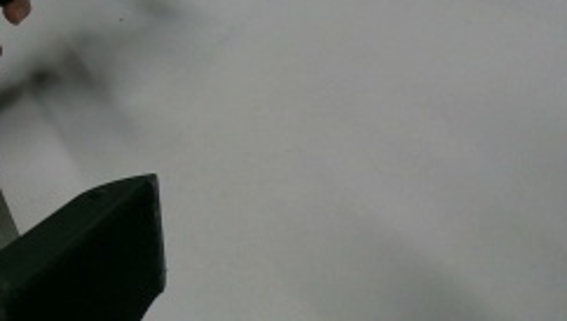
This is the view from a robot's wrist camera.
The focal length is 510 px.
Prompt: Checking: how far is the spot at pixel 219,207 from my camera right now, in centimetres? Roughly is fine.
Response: 25

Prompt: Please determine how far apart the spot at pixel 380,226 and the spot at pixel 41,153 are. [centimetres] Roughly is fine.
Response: 24

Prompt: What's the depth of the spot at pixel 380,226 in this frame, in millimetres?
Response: 206

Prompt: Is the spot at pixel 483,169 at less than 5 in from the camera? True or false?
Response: false

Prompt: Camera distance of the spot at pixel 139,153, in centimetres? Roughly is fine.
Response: 31

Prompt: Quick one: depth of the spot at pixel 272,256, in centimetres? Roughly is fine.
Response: 22

